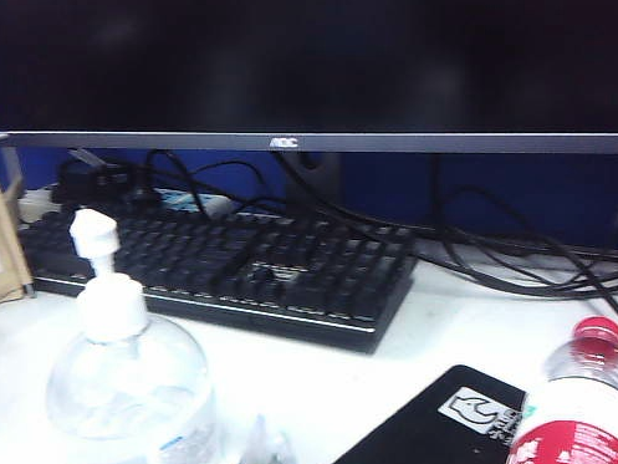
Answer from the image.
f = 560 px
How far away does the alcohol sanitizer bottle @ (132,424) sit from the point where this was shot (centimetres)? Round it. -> I'd say 27 cm.
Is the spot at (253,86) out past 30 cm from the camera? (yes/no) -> Yes.
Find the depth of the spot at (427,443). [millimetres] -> About 343 mm from the camera.
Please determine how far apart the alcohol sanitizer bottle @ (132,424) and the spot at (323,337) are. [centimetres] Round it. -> 20 cm
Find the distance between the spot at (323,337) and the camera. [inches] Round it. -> 17 in or so.
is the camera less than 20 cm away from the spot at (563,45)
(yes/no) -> No.
